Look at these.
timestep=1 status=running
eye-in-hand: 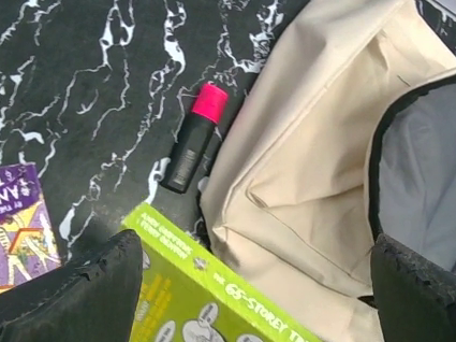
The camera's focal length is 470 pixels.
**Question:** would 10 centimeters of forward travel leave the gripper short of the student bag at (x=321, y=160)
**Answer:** Yes

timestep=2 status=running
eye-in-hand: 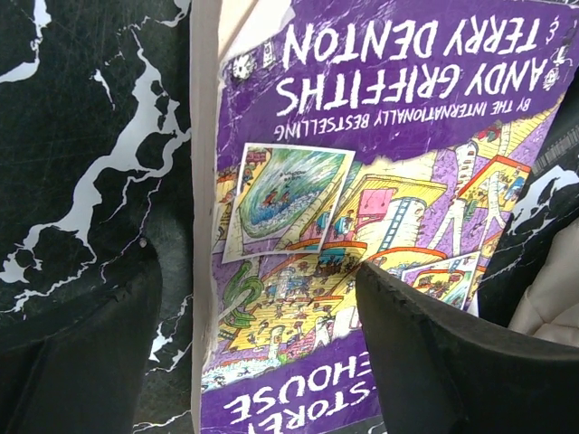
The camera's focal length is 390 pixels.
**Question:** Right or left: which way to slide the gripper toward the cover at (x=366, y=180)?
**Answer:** right

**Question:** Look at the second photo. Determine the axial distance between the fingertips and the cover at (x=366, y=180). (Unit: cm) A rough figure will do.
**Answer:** 1

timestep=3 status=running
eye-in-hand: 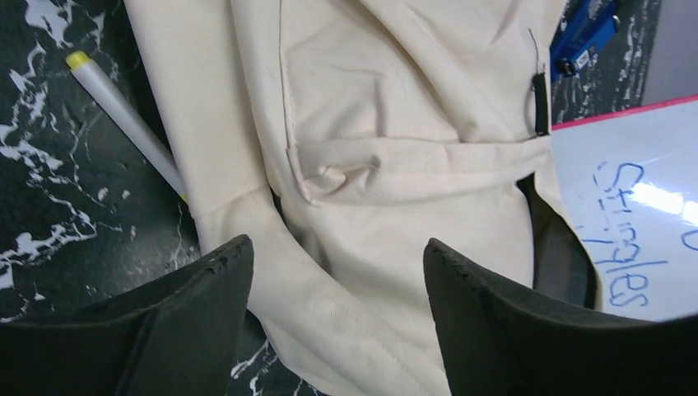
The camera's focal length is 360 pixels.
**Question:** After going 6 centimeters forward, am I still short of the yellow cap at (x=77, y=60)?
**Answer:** Yes

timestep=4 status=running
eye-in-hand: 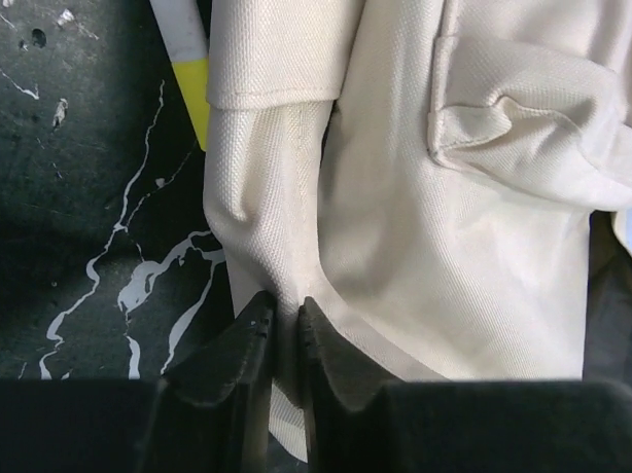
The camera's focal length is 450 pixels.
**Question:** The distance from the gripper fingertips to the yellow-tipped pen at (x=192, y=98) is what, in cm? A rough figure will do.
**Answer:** 7

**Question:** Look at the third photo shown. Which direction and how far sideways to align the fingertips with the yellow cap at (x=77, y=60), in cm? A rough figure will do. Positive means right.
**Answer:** -14

